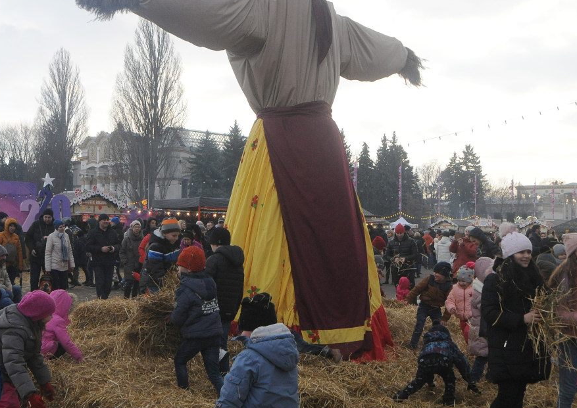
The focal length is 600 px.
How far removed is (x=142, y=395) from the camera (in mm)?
5065

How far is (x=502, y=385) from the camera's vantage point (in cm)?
432

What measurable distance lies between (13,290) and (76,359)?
3303 mm

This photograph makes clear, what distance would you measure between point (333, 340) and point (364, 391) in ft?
2.98

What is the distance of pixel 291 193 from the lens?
21.8 feet

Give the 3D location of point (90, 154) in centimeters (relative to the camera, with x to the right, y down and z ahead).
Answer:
(-2225, -563, 6749)

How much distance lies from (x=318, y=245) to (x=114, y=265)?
6.05 metres

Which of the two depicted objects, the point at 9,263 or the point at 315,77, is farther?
the point at 9,263

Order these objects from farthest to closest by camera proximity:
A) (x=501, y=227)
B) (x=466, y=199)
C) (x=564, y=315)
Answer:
(x=466, y=199), (x=501, y=227), (x=564, y=315)

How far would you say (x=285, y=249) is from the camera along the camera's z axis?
664cm

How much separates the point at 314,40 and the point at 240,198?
6.65ft

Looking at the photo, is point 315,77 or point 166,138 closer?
point 315,77

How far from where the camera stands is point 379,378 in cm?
613

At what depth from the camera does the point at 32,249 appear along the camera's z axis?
37.5 ft

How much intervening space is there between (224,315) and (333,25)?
142 inches

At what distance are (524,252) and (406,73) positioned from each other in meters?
4.49

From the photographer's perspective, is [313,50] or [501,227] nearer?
[313,50]

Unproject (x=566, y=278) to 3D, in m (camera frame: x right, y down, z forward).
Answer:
(2.07, 0.55, 4.45)

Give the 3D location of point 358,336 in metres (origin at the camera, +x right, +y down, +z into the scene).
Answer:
(0.77, 1.46, 6.65)

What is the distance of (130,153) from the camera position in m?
38.8

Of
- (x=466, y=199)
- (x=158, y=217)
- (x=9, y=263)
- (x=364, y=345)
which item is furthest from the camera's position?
(x=466, y=199)

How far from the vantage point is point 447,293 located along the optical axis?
300 inches

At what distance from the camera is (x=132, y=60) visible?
37.1 m
